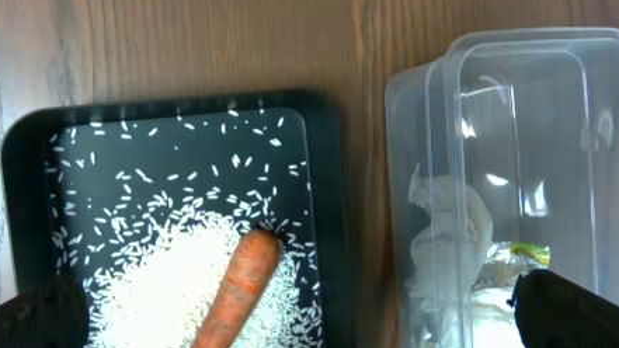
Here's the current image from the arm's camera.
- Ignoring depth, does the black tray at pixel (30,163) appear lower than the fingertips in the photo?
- No.
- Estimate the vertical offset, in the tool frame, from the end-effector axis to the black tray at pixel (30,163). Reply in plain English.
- The gripper's vertical error to the black tray at pixel (30,163), expressed in its own frame, is 0.058 meters down.
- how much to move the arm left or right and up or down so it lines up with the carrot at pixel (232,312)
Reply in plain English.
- You point straight at the carrot at pixel (232,312) after moving 0.041 meters to the left and 0.152 meters down.
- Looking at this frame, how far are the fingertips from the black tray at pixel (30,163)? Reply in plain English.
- Distance from the fingertips to the black tray at pixel (30,163): 0.228 meters.
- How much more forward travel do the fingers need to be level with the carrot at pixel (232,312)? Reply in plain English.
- Projected onto the approach axis, the distance from the fingertips to the carrot at pixel (232,312) comes to 0.136 meters.
